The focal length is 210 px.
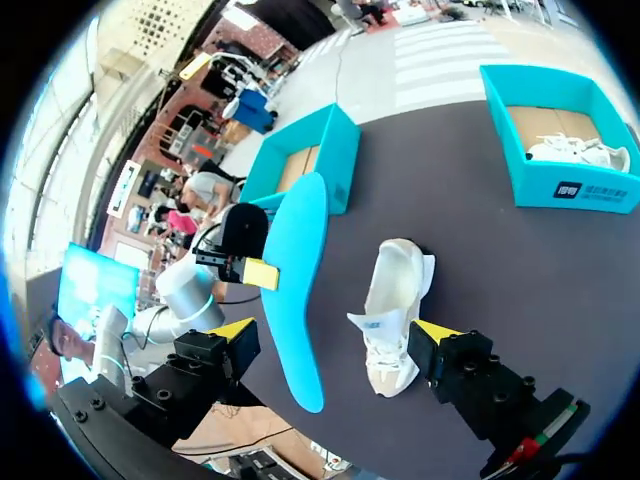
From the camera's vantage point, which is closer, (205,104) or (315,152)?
(315,152)

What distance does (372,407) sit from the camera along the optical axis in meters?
0.348

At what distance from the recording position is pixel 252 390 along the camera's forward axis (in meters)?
0.588

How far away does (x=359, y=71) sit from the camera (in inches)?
85.05

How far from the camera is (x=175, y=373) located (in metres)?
0.045

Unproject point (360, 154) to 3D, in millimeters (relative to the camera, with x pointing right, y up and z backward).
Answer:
(77, 268, -574)

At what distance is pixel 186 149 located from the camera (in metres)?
3.680

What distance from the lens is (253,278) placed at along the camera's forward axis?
19.6 centimetres

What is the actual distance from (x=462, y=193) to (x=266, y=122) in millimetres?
3591

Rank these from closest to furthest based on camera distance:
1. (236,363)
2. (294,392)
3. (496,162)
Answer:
1. (236,363)
2. (294,392)
3. (496,162)

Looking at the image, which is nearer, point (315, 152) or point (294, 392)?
point (294, 392)

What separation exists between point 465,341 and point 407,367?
276 mm

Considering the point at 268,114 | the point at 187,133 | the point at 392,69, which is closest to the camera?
the point at 392,69

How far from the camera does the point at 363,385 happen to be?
14.94 inches

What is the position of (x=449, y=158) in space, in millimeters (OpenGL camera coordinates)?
(265, 201, -401)

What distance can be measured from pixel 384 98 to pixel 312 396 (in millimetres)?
2321

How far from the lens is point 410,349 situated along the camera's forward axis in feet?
0.337

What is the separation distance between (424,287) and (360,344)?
185mm

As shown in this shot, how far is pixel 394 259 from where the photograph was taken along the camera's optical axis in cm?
33.1

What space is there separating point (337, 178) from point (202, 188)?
156.3 centimetres

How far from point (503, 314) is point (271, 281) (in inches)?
14.49

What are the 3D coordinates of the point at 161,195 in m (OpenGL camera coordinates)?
(-4.932, 1.449, -4.400)

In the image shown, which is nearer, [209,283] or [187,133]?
[209,283]
